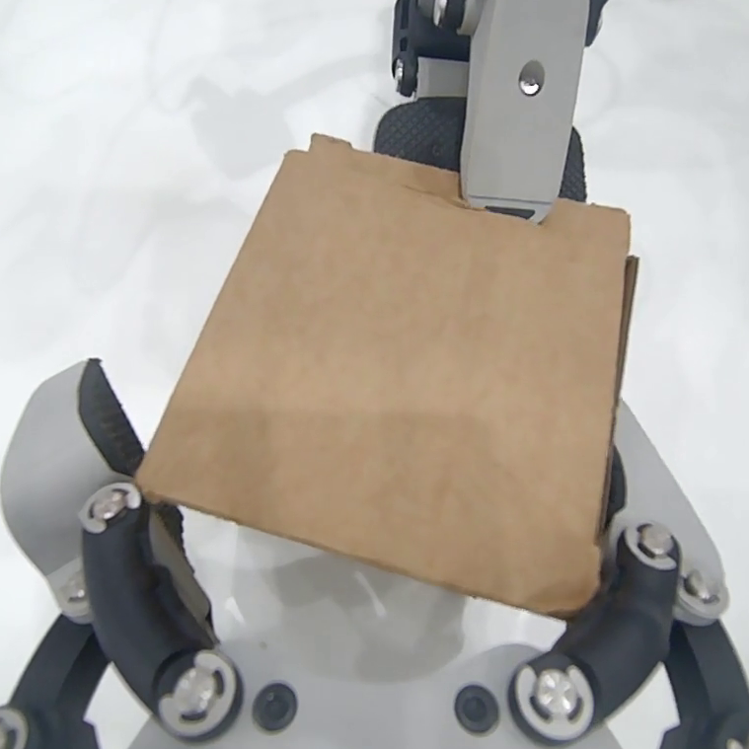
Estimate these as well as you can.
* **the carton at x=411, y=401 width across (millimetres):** 82
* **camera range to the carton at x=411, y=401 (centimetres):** 8.8
